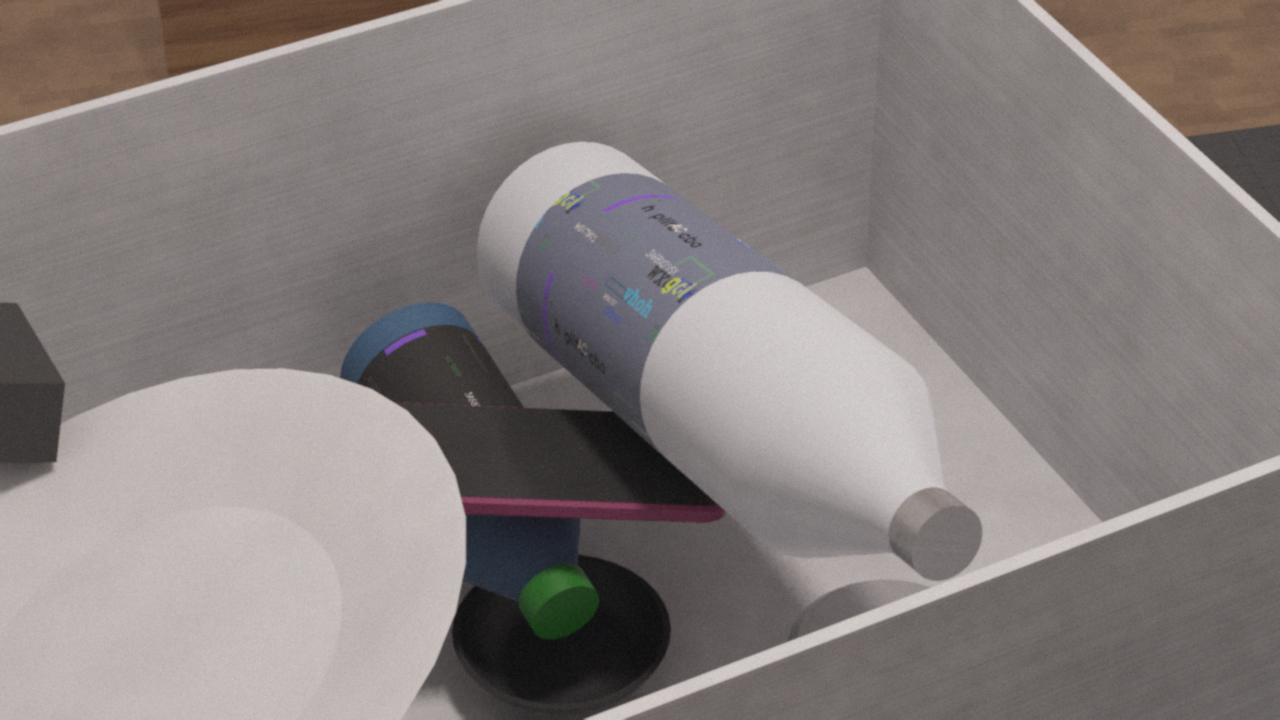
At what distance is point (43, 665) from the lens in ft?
3.69

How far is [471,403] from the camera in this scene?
1.31 m

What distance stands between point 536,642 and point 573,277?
6.27 inches

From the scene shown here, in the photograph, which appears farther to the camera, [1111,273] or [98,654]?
[1111,273]

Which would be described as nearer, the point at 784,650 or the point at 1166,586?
the point at 784,650

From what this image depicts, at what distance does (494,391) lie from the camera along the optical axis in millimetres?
1317

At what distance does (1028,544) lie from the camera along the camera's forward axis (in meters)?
1.37

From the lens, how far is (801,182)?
146.5 centimetres

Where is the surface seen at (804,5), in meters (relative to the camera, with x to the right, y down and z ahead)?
(0.074, -0.159, 1.400)

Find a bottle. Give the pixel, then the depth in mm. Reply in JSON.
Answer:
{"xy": [723, 362], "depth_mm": 1186}

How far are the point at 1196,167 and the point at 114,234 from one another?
441mm

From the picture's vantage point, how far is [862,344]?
1174 mm

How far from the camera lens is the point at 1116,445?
1.35m

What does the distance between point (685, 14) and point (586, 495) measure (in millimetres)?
241

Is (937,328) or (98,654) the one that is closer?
(98,654)

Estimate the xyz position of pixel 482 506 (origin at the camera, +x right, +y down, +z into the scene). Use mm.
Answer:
(-63, 58, 1242)

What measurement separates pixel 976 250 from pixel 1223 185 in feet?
0.70

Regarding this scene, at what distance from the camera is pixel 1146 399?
1313 mm
